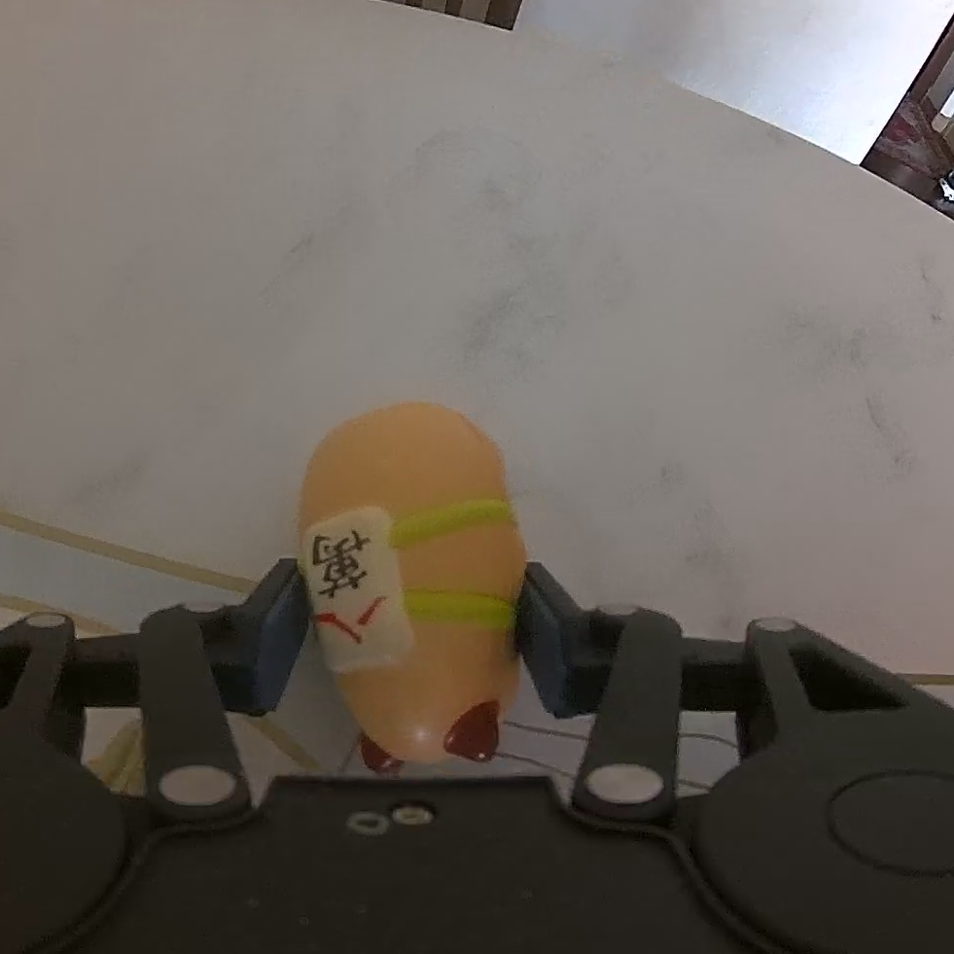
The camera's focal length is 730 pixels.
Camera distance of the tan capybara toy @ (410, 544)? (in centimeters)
11.8cm.
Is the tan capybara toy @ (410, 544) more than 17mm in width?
Yes.
